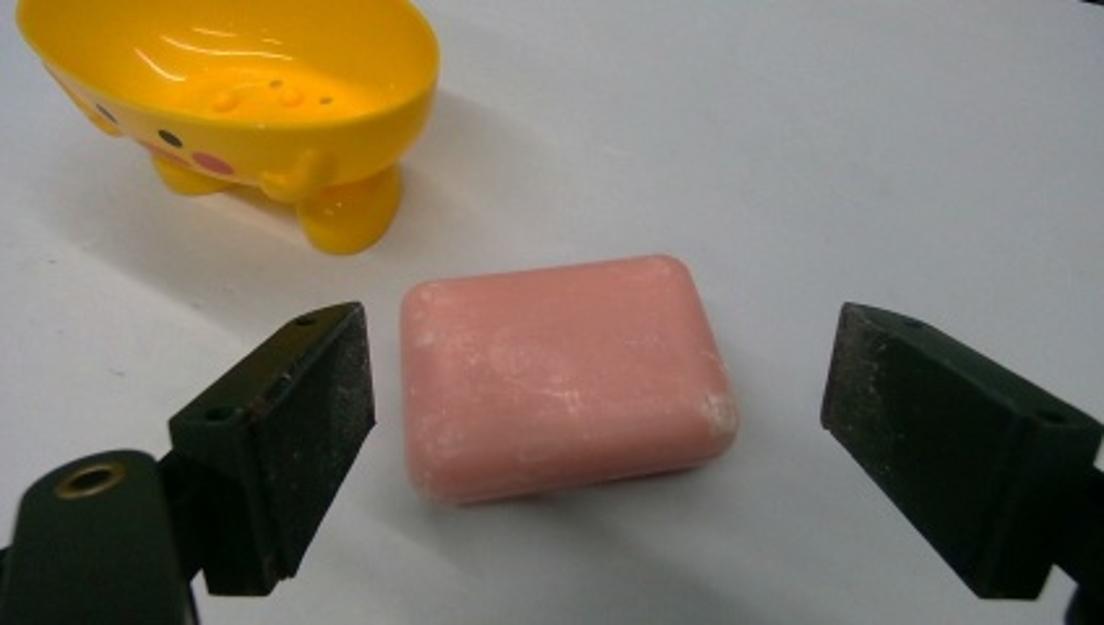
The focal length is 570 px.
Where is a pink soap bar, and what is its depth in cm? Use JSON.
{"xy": [566, 378], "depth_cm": 13.1}
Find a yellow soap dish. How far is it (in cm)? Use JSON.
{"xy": [246, 97], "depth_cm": 18.2}
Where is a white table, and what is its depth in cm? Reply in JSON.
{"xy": [844, 157], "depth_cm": 21.2}
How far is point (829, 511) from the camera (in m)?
0.14
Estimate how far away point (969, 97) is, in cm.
23.2
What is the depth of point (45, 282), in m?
0.17
